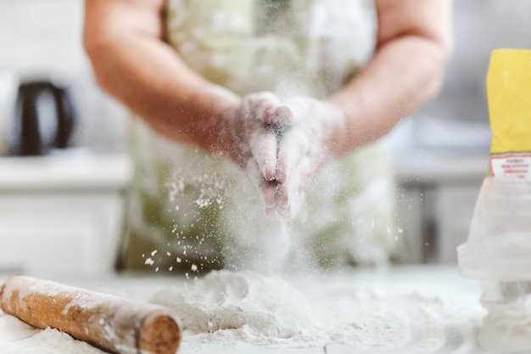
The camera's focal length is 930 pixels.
Estimate the distance from the camera to the black kettle near column 41, row 119.
1) 0.68 m
2) 1.40 m
3) 2.85 m
4) 5.82 m
Answer:
3) 2.85 m
Looking at the picture, what's the actual width of the black kettle near column 41, row 119?
1) 0.28 m
2) 0.19 m
Answer:
2) 0.19 m
